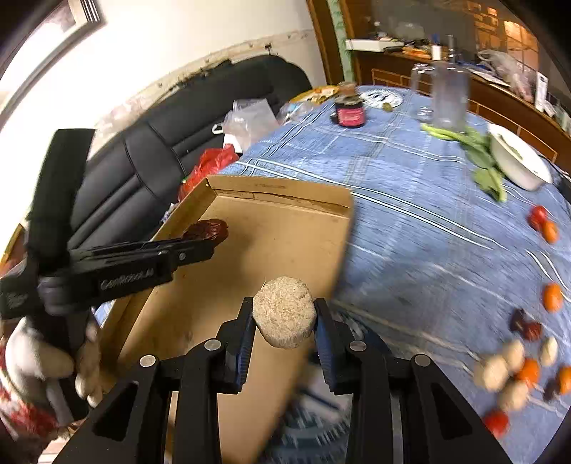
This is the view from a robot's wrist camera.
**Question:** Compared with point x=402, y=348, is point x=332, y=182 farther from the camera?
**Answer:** yes

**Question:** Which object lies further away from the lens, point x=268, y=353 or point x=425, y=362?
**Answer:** point x=268, y=353

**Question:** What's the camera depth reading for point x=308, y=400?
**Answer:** ~5.7 inches

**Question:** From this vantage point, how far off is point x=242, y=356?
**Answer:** ~3.0 inches

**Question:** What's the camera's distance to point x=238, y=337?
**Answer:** ~3.3 inches

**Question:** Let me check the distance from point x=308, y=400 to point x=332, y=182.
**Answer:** ~9.9 inches

